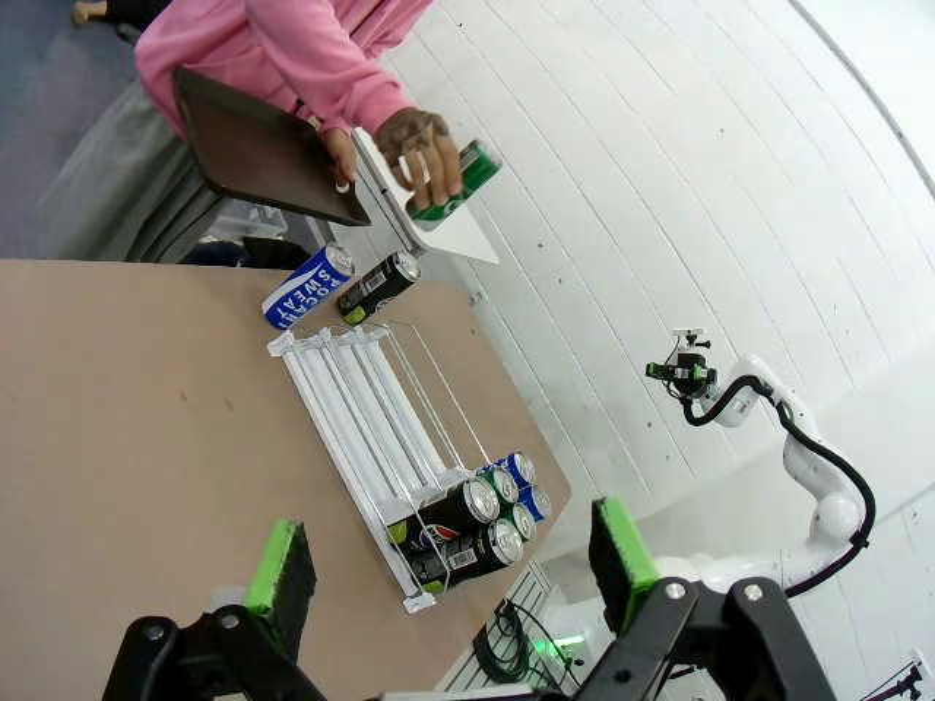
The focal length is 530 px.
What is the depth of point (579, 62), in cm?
205.7
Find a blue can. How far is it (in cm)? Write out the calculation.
Position in the image: (326, 270)
Opposite edges: (294, 271), (320, 301)
Size in the image = √((320 − 294)² + (301 − 271)²) = 40 px
Actual size ≈ 5.1 cm
Distance = focal length × actual size ÷ size in the image = 530 × 5.1 ÷ 40 = 67.6 cm
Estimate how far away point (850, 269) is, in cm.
163.5
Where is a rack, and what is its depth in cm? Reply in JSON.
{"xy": [390, 446], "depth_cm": 72.6}
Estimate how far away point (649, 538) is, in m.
1.999
